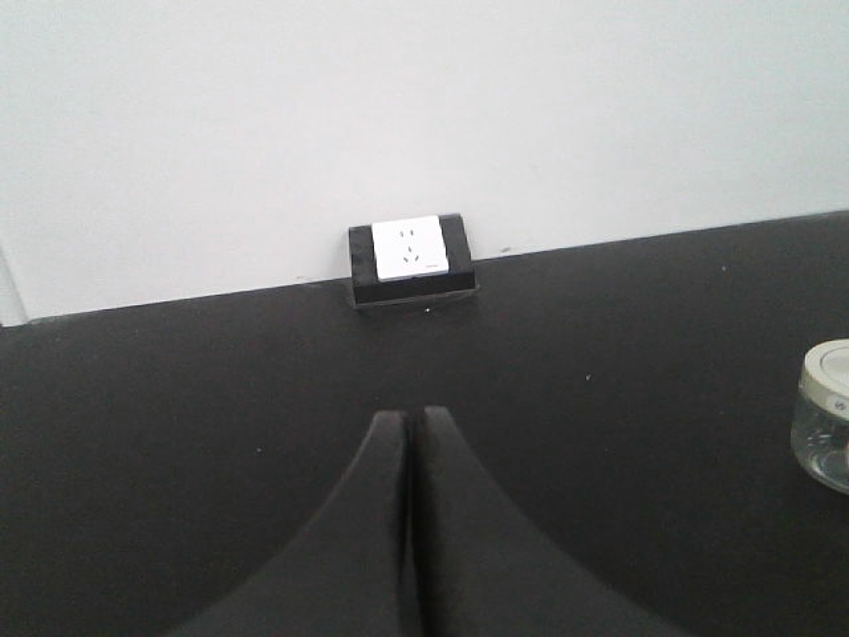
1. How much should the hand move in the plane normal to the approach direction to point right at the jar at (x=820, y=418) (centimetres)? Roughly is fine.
The gripper should go 26 centimetres right and 16 centimetres down.
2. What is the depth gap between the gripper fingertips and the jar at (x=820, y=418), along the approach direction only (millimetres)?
246 millimetres.
